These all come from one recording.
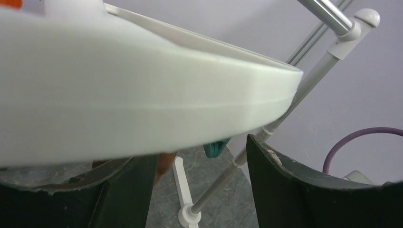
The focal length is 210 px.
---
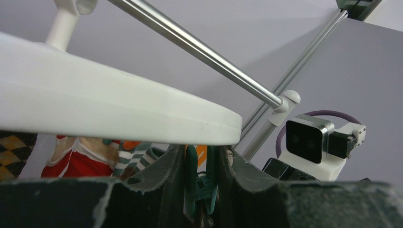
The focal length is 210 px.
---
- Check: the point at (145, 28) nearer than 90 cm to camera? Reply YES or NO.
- YES.
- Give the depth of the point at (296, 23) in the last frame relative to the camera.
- 68.2 cm.
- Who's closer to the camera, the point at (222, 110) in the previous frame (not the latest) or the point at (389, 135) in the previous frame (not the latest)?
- The point at (222, 110) in the previous frame (not the latest).
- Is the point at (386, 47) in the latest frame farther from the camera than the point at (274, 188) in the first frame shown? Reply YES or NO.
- YES.
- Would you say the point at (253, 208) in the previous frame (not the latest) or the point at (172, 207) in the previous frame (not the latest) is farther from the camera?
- The point at (253, 208) in the previous frame (not the latest).
